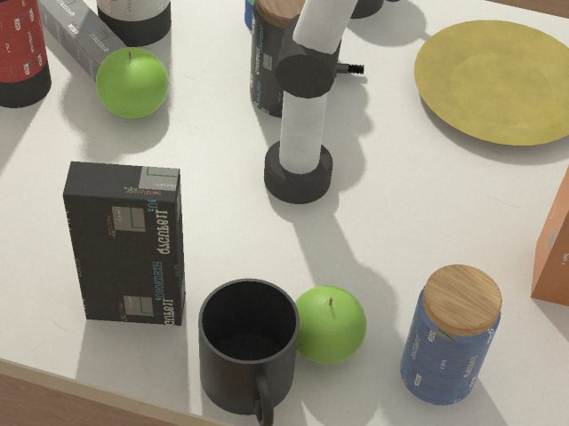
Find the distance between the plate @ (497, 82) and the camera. 118.3 centimeters
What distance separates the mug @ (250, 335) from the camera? 94.5 centimeters
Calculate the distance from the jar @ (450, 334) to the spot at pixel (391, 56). 48.3 centimeters
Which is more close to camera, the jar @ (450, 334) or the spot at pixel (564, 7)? the jar @ (450, 334)
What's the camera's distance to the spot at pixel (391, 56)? 120.8 centimeters
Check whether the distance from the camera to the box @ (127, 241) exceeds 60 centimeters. yes
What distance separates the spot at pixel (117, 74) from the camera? 106.7 centimeters
